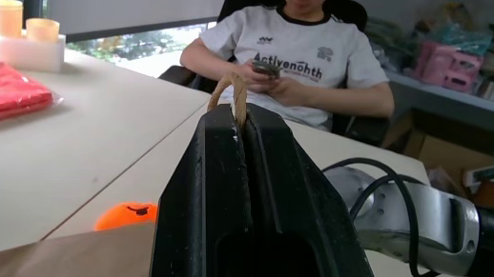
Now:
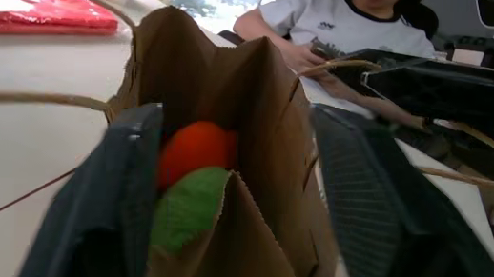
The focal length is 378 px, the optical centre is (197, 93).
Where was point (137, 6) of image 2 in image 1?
[74, 69]
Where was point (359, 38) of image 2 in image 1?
[297, 45]
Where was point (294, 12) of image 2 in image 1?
[233, 34]
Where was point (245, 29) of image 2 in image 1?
[191, 60]
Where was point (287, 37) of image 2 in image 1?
[232, 59]
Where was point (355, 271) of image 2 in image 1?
on the gripper
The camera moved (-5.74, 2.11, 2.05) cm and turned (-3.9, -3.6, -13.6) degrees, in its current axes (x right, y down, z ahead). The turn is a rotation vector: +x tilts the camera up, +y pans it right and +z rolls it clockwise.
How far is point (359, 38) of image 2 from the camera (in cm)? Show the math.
Match in image 1: (297, 45)
Lens distortion: small
Corrected for the turn = (297, 45) rotated by (3.9, 3.6, 13.6) degrees = (336, 46)
Shift in x = 336 - 359 = -23 px
Pixels from centre = 336 - 197 = 139 px
Depth = (focal length * move right - pixels from centre * move ahead) / shift = (378 * (-5.74) - 139 * 2.05) / (-23) = (-2169.72 - 284.95) / (-23) = -2454.67 / (-23) = 106.7 cm
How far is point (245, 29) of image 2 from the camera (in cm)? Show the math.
Match in image 1: (191, 60)
Lens distortion: small
Corrected for the turn = (191, 60) rotated by (3.9, 3.6, 13.6) degrees = (226, 36)
Shift in x = 226 - 245 = -19 px
Pixels from centre = 226 - 197 = 29 px
Depth = (focal length * move right - pixels from centre * move ahead) / shift = (378 * (-5.74) - 29 * 2.05) / (-19) = (-2169.72 - 59.45) / (-19) = -2229.17 / (-19) = 117.3 cm
